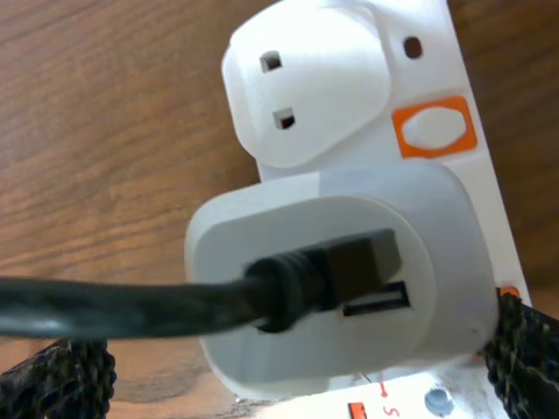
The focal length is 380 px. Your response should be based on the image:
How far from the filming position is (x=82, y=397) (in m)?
0.086

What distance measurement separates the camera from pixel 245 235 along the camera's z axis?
83mm

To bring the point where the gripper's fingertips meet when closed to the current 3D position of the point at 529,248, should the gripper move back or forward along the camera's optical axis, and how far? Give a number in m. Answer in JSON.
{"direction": "forward", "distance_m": 0.021}

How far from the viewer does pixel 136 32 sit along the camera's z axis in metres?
0.162

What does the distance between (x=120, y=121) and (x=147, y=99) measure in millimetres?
16

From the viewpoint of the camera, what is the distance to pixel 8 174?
0.187 m

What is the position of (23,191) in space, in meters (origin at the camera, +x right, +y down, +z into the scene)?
(-0.125, -0.009, 0.184)

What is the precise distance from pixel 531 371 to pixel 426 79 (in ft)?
0.245

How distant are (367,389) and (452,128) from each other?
7.7cm

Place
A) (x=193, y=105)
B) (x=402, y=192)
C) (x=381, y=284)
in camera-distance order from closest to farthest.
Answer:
(x=381, y=284)
(x=402, y=192)
(x=193, y=105)

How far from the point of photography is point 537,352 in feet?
0.238

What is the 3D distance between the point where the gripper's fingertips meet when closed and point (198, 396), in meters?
0.080

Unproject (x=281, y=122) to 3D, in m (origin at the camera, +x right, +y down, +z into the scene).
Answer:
(0.001, -0.026, 0.114)

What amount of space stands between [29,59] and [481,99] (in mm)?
200

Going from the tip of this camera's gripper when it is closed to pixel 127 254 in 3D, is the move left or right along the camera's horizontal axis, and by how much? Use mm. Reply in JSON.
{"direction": "left", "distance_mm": 67}

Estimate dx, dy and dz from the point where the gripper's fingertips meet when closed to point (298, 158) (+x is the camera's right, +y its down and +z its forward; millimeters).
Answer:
(5, -49, 16)

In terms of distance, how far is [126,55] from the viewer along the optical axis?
0.539 ft

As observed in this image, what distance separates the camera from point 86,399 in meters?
0.088

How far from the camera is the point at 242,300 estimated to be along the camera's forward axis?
37 mm

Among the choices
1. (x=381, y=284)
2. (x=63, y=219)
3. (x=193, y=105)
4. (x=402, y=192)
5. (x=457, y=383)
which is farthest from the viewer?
(x=63, y=219)

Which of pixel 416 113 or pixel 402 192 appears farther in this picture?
pixel 416 113

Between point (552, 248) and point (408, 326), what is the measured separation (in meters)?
0.074

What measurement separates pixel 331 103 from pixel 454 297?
61 millimetres

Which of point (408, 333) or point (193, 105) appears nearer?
point (408, 333)

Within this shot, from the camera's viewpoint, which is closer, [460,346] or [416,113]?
[460,346]

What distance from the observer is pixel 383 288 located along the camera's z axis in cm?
7.4

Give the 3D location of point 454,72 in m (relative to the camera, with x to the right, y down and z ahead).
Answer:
(0.049, -0.038, 0.104)
